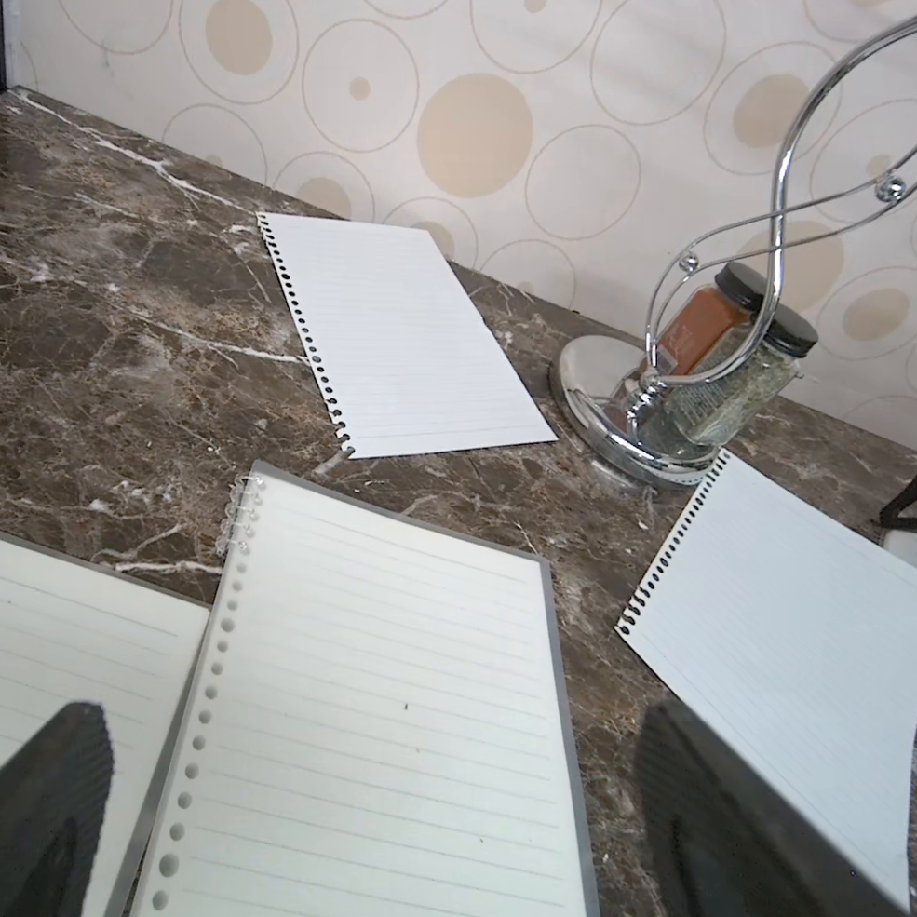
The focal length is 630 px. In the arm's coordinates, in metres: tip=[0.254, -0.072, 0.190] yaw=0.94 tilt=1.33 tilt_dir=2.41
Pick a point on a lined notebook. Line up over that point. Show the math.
Lined notebook: at (372, 790)
Where the gripper would land: below the image
Error right in the image ~ 0.070 m
Error up in the image ~ 0.052 m
Image right, in the arm's axes = (cos(yaw), sin(yaw)) = (cos(0.94), sin(0.94)) = (0.590, 0.808)
Image up, in the arm's axes = (-sin(yaw), cos(yaw)) = (-0.808, 0.590)
Move = error right * image right + error up * image up = 0.070 * (0.590, 0.808) + 0.052 * (-0.808, 0.590) = (-0.001, 0.087) m
Target = tip + move = (0.254, -0.072) + (-0.001, 0.087) = (0.253, 0.015) m
Length of the move = sqrt((-0.001)**2 + 0.087**2) = 0.087 m
Already lined up (within 0.02 m)? 0.087 >= 0.02, so no
